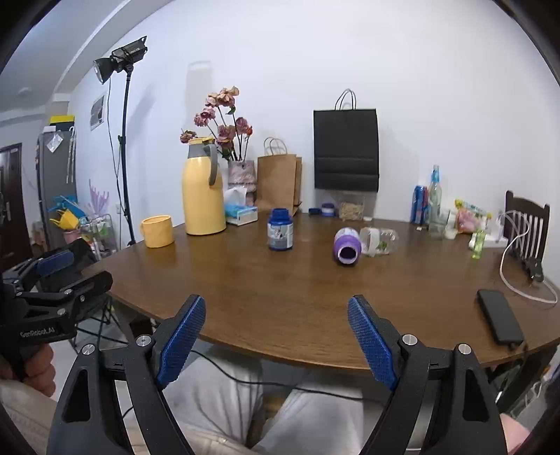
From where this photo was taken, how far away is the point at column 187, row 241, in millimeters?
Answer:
Approximately 609 mm.
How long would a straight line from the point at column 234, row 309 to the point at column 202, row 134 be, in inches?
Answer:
Approximately 40.9 in.
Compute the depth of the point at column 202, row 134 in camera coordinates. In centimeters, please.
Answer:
Approximately 102.9 cm.
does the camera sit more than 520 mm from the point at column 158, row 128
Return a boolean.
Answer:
True
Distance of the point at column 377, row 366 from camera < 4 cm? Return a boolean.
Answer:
False
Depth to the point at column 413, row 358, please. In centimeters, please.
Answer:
Approximately 5.8 cm.
